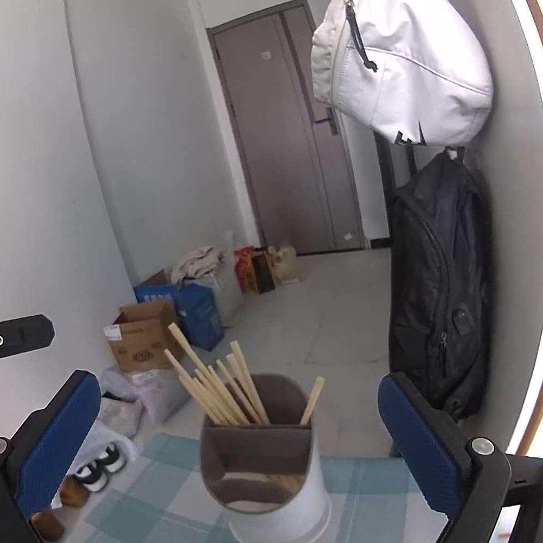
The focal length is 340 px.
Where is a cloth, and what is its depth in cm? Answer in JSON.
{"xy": [199, 260], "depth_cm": 158.8}
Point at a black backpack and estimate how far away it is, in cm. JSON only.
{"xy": [441, 248], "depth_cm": 36.7}
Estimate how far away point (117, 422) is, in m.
1.076
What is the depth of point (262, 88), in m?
2.258
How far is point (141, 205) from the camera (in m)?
1.616
